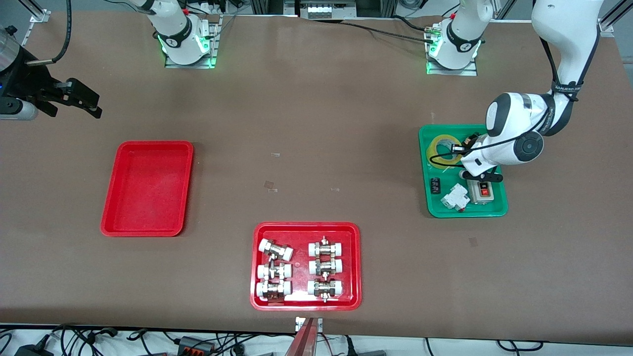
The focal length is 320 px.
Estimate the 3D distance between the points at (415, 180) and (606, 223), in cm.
63.4
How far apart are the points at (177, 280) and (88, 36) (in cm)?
106.5
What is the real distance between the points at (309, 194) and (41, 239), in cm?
88.5
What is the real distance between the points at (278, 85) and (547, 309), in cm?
116.5
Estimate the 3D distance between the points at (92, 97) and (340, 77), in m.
0.85
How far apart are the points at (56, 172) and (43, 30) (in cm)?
65.4
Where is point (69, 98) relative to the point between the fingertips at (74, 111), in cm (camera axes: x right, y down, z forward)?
3.9, -1.1, -6.5
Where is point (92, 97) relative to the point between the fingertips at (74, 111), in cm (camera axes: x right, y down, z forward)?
7.0, -1.6, -5.0
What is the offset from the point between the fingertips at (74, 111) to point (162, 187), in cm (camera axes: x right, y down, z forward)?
-3.7, 16.6, 44.9
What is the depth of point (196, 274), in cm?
101.5
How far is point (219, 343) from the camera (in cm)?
94.8
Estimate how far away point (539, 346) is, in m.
0.95
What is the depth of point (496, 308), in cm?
98.1
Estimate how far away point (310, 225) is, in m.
1.04
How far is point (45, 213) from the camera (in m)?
1.08
